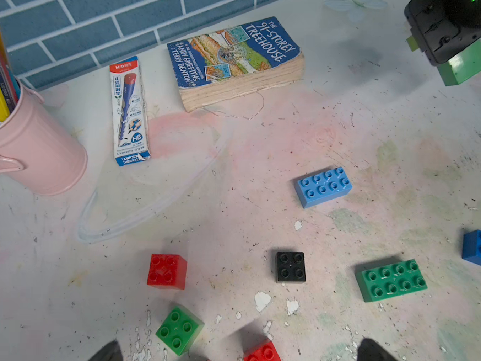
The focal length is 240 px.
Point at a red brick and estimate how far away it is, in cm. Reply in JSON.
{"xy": [165, 276], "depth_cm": 25.7}
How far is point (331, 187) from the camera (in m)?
0.303
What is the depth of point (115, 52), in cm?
45.9
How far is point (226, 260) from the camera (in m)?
0.300
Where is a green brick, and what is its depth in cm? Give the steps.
Pixel: (385, 282)
Opposite edges: (359, 288), (421, 273)
Size in the image = sqrt((421 - 359)**2 + (288 - 273)**2) = 64 px
True size ~ 6.8 cm
Depth = focal length * true size / size in the image = 240 * 6.8 / 64 = 25.5 cm
